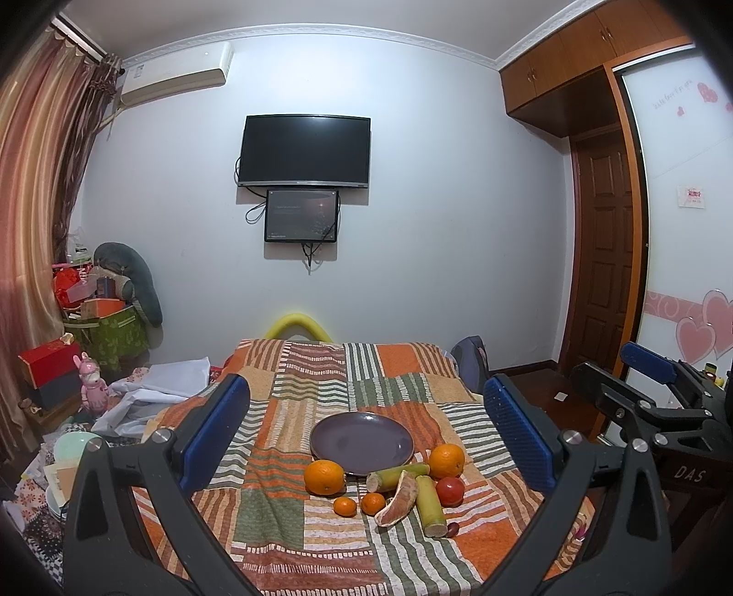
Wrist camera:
Depth to the spot at pixel [360, 91], please. Measure in cm.
The distance from the camera to the spot at pixel [360, 91] is 141 centimeters.
From the camera's viewpoint, is the spot at pixel [526, 198] closer in than the spot at pixel [281, 134]?
nope
Which lies at a shorter distance from the camera: the spot at pixel [182, 380] or the spot at pixel [596, 289]?
Of the spot at pixel [182, 380] and the spot at pixel [596, 289], the shallower in depth is the spot at pixel [182, 380].
Figure out whether the spot at pixel [569, 163] or the spot at pixel [219, 154] is nearer the camera.
The spot at pixel [219, 154] and the spot at pixel [569, 163] differ in depth, and the closer of them is the spot at pixel [219, 154].
